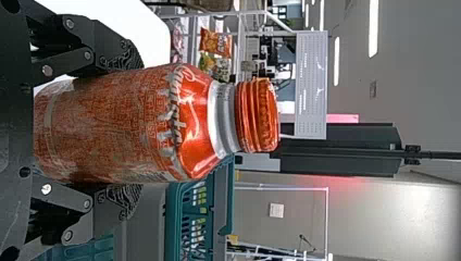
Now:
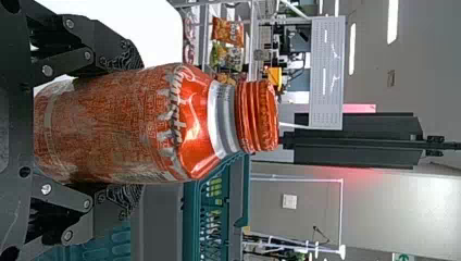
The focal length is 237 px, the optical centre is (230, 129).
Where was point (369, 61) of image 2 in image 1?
[352, 73]
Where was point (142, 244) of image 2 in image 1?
[125, 251]
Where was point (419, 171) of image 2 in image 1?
[399, 179]
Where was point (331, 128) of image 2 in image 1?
[315, 138]
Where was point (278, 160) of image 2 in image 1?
[265, 169]
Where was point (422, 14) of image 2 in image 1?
[399, 31]
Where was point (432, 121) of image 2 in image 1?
[410, 131]
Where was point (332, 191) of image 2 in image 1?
[317, 200]
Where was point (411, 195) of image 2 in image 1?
[393, 202]
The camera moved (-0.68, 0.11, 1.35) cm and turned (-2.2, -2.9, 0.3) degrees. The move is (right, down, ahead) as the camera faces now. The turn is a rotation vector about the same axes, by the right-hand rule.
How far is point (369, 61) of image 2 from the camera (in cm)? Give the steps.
Match in image 1: (352, 73)
Lens distortion: small
With the camera's turn undone = (352, 73) rotated by (2.2, 2.9, -0.3) degrees = (369, 61)
Parallax in x = 369 − 369 = 0 px, too small to triangulate
Depth ≈ 461.1 cm
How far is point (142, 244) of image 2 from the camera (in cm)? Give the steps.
Match in image 1: (125, 251)
Lens distortion: small
With the camera's turn undone = (125, 251) rotated by (2.2, 2.9, -0.3) degrees = (141, 238)
Parallax in y = 238 − 244 = -6 px, too small to triangulate
Depth ≈ 20.5 cm
